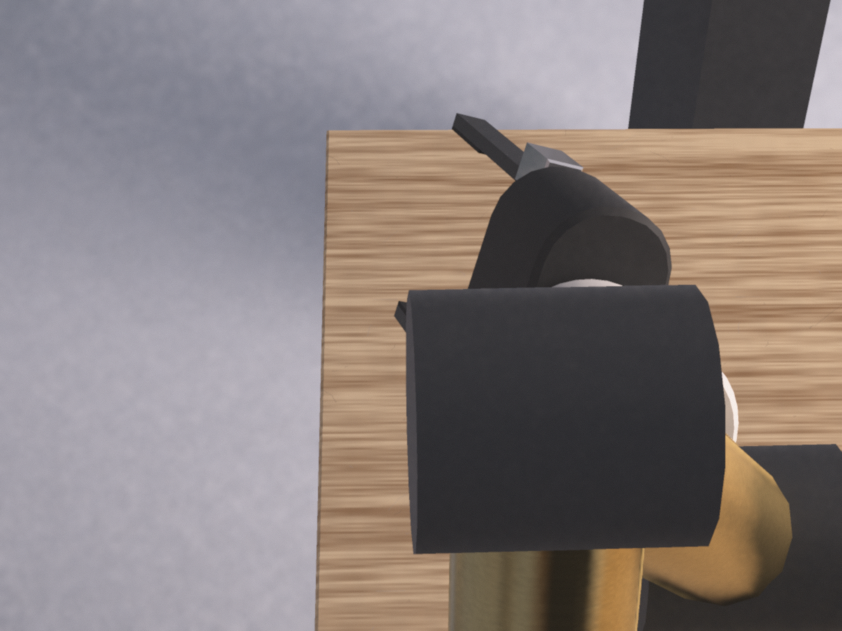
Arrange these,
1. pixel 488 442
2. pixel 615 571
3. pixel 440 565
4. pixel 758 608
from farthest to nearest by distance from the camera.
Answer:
pixel 440 565 → pixel 758 608 → pixel 615 571 → pixel 488 442

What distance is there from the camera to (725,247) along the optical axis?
111.7 cm

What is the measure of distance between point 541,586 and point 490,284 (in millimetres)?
297

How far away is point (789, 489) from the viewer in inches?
19.02

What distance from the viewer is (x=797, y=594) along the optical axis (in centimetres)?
48.0

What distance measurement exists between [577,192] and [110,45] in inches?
79.84

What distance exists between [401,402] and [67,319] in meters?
1.17

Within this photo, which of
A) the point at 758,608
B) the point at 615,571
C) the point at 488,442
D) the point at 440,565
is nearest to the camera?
the point at 488,442

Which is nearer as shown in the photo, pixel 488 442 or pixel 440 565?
pixel 488 442

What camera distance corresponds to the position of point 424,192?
1156 millimetres

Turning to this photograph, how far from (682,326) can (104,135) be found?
2.11 metres

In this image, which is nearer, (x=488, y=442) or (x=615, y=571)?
(x=488, y=442)

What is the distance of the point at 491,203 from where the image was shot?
1.15m

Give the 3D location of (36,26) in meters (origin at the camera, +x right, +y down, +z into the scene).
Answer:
(-0.600, -0.450, 2.583)

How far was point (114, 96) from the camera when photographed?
2449 mm

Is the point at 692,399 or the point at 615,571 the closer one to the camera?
the point at 692,399

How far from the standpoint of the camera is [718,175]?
117.5 centimetres

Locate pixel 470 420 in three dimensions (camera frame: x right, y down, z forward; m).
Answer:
(0.010, 0.021, 0.334)

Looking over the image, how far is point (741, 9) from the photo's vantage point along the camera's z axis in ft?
5.50

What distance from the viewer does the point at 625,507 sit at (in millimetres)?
341

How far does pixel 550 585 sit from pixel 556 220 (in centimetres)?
27.1

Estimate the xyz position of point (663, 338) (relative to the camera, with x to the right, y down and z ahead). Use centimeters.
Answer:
(5.0, 0.5, 34.2)

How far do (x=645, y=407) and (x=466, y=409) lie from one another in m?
0.04
